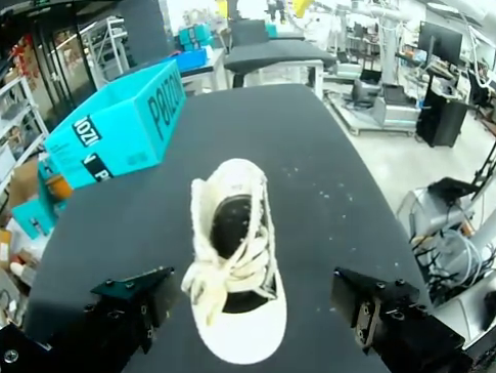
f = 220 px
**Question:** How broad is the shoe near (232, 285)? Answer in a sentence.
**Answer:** The shoe near (232, 285) has a width of 7.6 cm.

